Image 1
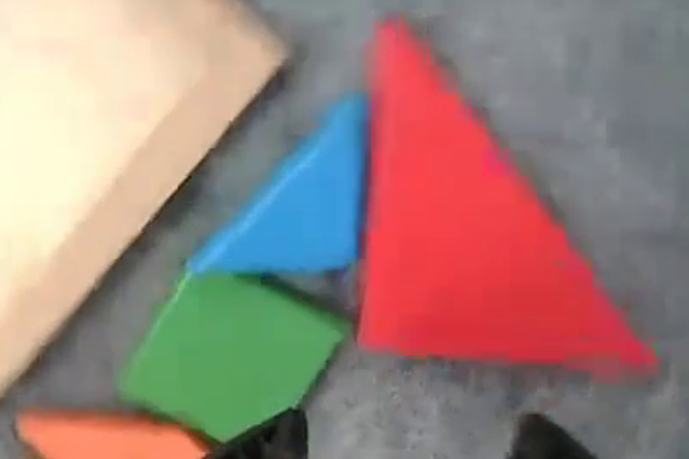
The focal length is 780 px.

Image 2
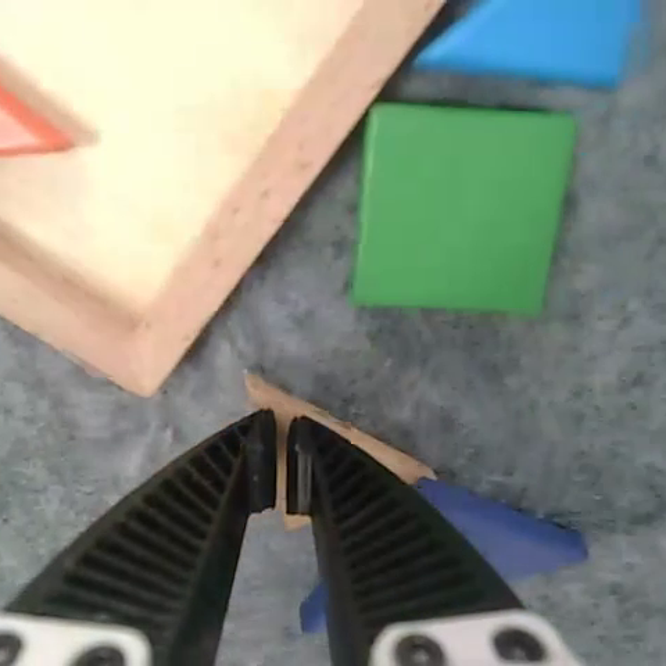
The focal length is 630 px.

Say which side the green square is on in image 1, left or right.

Left

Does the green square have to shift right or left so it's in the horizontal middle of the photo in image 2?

Left

